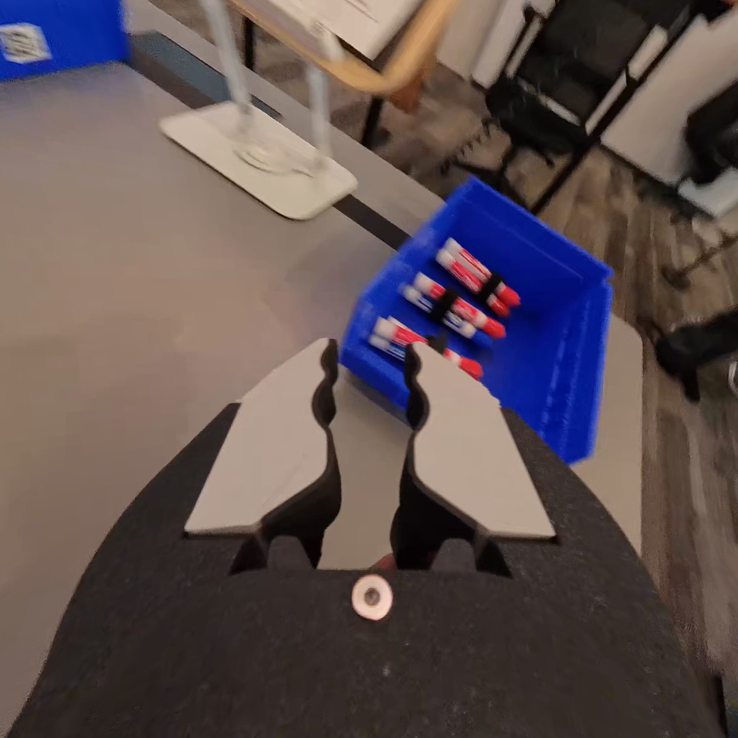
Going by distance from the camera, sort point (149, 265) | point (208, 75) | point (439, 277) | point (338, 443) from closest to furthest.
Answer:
point (338, 443), point (149, 265), point (439, 277), point (208, 75)

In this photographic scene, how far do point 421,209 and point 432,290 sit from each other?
219 millimetres

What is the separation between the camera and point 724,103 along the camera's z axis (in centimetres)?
255.9

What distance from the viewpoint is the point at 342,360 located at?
30.0 cm

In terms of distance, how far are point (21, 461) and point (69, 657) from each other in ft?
0.86

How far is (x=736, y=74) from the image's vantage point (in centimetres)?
264.5

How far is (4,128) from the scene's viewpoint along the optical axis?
354mm

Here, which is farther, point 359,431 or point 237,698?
point 359,431

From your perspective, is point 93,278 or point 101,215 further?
point 101,215

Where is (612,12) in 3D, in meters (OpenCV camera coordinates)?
(1.096, -1.603, 1.477)

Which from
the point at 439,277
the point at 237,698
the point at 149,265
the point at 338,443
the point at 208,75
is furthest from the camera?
the point at 208,75

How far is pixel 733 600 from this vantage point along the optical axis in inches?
47.67

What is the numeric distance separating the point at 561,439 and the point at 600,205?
334.3cm

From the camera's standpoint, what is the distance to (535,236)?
0.41 m

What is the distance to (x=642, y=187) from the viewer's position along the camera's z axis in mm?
3165

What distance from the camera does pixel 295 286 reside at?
37.1 centimetres

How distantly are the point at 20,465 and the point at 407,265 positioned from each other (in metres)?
0.34

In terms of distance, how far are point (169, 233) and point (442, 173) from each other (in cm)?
222.9

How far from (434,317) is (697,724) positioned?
1.214 feet

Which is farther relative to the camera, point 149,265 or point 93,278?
point 149,265

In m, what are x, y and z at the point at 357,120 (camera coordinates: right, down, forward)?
(-0.071, -1.605, 2.125)

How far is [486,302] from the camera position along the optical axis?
43.6 centimetres

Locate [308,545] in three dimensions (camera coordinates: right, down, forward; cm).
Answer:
(-4.5, 13.3, 24.4)
